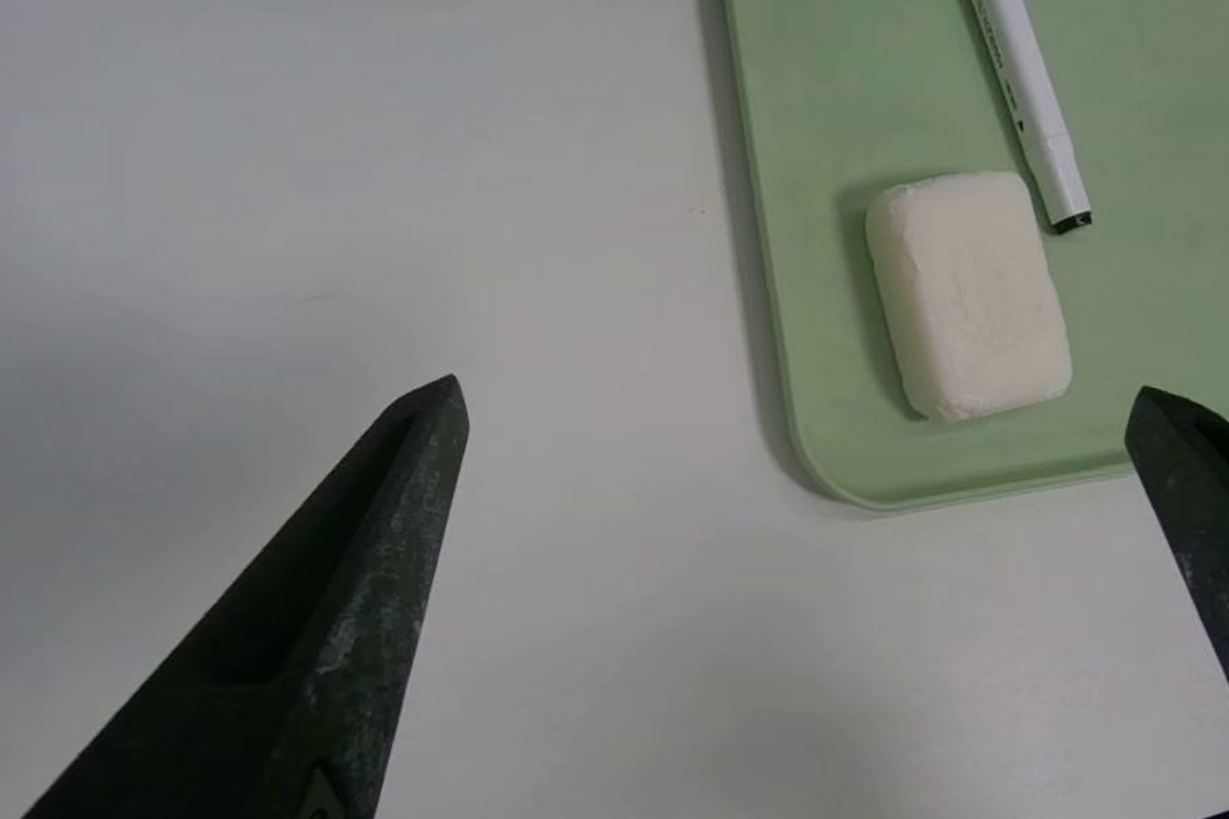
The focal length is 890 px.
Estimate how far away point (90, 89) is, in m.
0.262
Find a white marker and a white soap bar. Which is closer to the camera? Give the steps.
White marker: at (1055, 170), depth ≈ 34.4 cm
White soap bar: at (970, 299), depth ≈ 31.0 cm
Compare the depths: 31.0 < 34.4
Closer to the camera: white soap bar
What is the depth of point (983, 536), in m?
0.335
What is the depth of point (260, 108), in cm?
27.6
